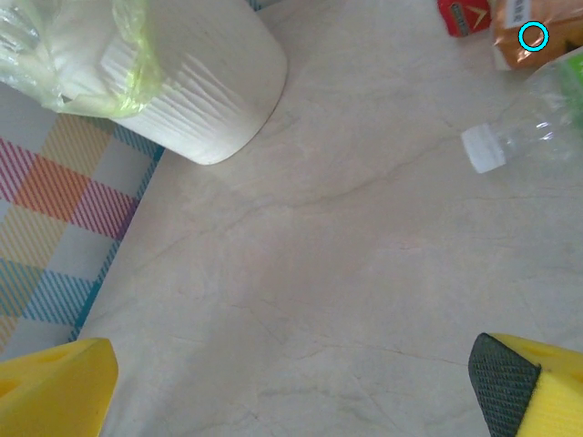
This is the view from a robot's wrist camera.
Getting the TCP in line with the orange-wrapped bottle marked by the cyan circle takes 16 centimeters to the right and 8 centimeters up.
